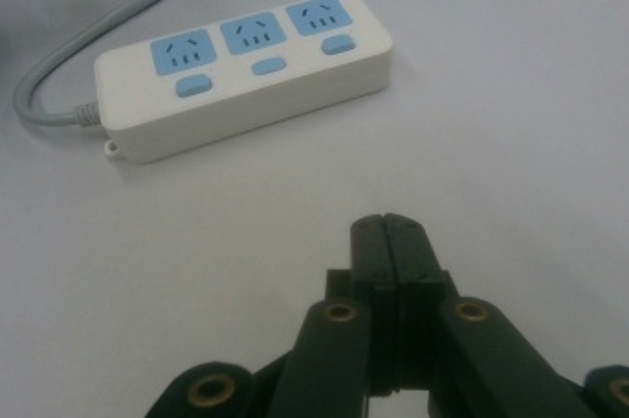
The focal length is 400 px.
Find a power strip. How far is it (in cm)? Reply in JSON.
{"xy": [204, 83], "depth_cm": 21.3}
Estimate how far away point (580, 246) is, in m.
0.196
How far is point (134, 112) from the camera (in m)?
0.207
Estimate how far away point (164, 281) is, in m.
0.190
